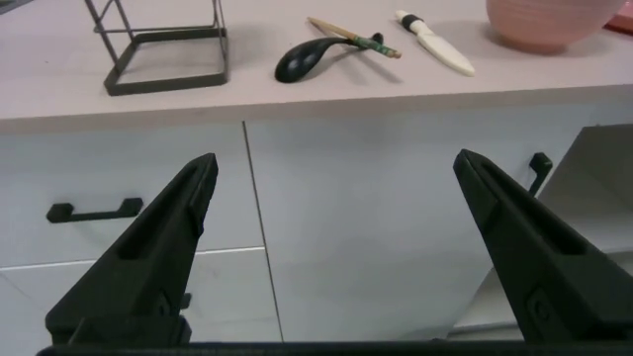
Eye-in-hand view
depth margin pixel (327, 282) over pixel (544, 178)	14.1 cm
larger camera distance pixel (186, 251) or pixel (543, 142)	pixel (543, 142)
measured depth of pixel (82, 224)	40.0 cm
